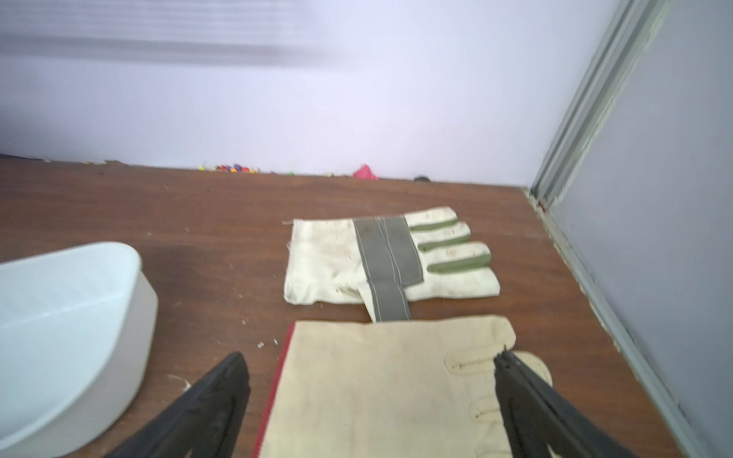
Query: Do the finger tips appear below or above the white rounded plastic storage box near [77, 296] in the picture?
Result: below
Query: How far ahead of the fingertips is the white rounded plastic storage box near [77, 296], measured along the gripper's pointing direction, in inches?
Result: 5.7 inches
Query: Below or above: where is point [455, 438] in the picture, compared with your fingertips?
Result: below
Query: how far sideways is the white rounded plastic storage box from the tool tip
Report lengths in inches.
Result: left by 12.1 inches
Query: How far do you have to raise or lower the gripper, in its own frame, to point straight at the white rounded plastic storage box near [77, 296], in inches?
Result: down by 3.9 inches
